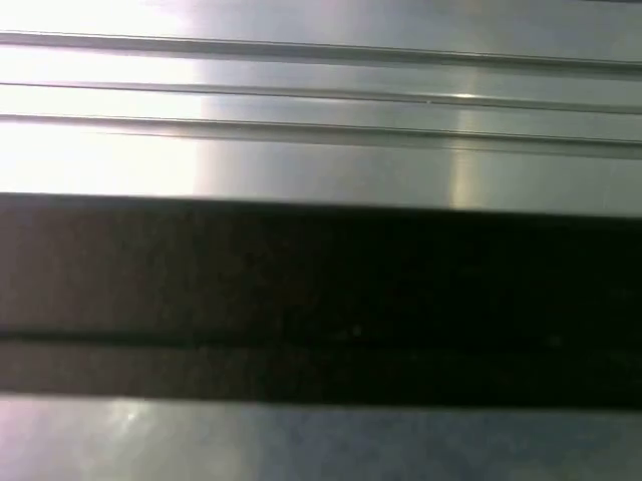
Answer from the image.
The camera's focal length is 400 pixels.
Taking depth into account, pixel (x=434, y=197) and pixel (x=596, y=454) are 135 millimeters apart.
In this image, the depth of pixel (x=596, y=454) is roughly 175 millimeters.
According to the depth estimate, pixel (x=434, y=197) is 191 millimeters from the camera.
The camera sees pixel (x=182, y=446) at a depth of 173 millimeters.
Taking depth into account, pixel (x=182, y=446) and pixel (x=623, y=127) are 255 millimeters apart.
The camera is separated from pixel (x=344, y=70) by 190 millimeters.
